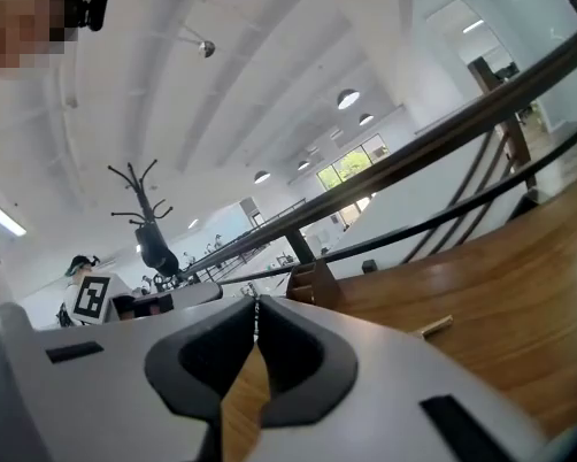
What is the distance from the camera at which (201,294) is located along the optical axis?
7.26 inches

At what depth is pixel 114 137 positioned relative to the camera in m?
1.91

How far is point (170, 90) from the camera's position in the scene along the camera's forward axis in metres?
1.96

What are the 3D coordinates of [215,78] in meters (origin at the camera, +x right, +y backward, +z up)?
(-1.254, -2.323, 2.806)

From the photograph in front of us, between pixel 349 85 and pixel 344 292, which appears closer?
pixel 344 292

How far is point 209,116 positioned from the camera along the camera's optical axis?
3.16 metres

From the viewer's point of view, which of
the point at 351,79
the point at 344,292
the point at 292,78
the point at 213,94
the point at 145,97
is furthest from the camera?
the point at 351,79

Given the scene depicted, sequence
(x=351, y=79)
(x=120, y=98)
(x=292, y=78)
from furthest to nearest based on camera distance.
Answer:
(x=351, y=79) → (x=292, y=78) → (x=120, y=98)

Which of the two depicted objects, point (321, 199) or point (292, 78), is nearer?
point (321, 199)

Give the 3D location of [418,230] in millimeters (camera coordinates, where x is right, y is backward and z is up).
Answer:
(407, -496, -6)

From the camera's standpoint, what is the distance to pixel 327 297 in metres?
0.53

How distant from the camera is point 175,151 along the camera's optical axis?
138.30 inches

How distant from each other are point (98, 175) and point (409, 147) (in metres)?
4.77

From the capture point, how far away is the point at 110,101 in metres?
1.33

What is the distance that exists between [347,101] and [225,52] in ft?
8.27

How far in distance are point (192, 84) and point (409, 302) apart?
12.404 feet

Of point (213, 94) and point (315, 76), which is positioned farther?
point (315, 76)

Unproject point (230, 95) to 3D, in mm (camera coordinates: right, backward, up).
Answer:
(-1144, -2907, 2854)

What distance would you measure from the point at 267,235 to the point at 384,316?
569 millimetres

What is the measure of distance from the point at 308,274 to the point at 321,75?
16.311 ft

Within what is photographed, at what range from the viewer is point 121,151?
2.28 m

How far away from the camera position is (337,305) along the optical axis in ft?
1.71

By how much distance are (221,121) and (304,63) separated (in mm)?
2365
